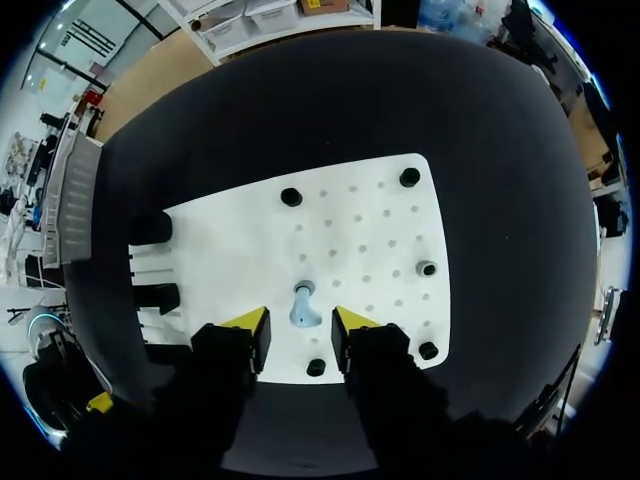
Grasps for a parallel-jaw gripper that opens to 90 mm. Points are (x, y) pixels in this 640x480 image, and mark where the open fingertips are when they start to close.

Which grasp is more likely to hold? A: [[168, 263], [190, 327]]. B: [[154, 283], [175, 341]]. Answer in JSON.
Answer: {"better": "A", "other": "misses"}

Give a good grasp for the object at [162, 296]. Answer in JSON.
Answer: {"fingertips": [[167, 271], [194, 319]]}

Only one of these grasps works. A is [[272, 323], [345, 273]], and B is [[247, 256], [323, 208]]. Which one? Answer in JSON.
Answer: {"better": "A", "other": "misses"}

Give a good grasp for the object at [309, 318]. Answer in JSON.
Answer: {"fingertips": [[285, 315], [329, 284]]}

